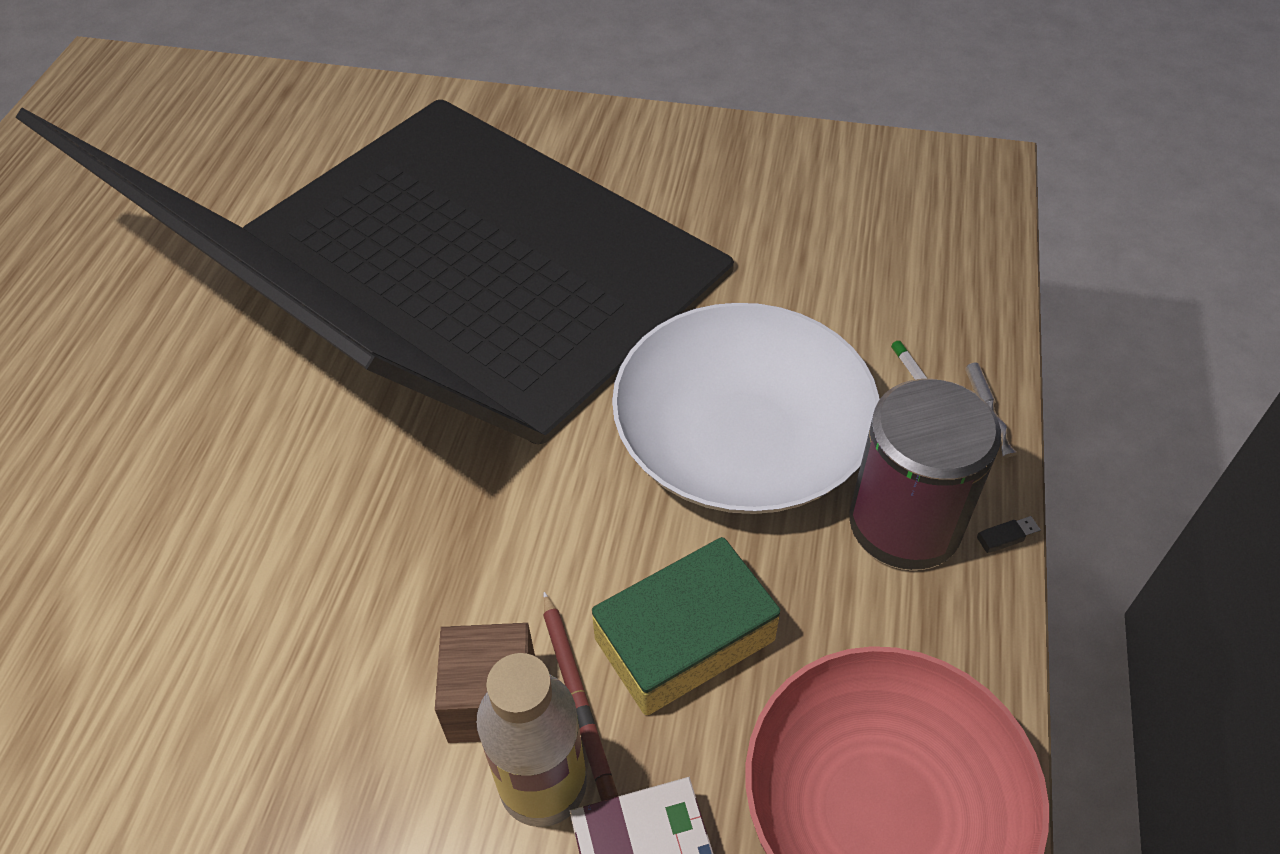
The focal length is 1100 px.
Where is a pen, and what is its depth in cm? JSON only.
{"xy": [581, 701], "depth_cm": 64.3}
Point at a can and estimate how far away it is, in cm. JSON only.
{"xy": [922, 472], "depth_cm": 62.1}
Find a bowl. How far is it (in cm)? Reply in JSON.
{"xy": [745, 407], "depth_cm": 78.3}
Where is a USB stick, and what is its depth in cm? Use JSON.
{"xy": [1007, 534], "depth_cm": 71.1}
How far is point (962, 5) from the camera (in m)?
2.48
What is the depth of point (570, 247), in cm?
87.5
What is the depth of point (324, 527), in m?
0.73
